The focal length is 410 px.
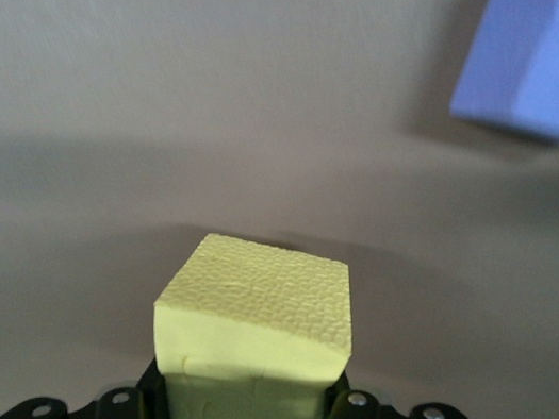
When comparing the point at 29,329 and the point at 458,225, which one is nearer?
the point at 458,225

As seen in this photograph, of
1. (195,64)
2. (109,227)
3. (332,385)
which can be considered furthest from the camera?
(109,227)

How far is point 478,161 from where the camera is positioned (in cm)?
20.2

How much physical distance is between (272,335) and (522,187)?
0.521ft

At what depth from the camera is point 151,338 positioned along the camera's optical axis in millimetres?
232

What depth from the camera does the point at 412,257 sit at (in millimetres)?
216

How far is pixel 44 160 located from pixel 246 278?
13.6cm

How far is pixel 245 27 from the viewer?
189 millimetres

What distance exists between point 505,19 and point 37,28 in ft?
0.665

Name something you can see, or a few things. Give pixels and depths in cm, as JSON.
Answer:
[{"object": "loose purple block", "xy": [549, 55], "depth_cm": 13.4}, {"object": "yellow block", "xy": [251, 333], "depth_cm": 11.6}]

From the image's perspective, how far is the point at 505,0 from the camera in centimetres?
16.7

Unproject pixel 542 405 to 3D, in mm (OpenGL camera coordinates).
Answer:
(153, -114, -237)

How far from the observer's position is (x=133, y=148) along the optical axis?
0.205m

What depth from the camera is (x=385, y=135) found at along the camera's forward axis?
0.200 metres

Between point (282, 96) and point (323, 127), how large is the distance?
2.4 centimetres

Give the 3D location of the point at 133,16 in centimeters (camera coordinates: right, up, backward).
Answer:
(-6.7, 8.8, -18.9)

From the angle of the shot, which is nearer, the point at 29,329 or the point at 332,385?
the point at 332,385

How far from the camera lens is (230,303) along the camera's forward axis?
123 mm
